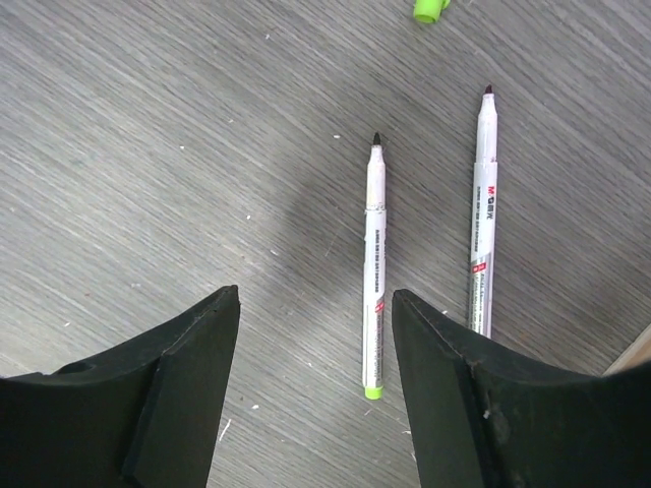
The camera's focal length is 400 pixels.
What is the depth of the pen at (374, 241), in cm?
20.0
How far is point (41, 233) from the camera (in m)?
0.206
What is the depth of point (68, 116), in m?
0.190
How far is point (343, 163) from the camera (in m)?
0.189
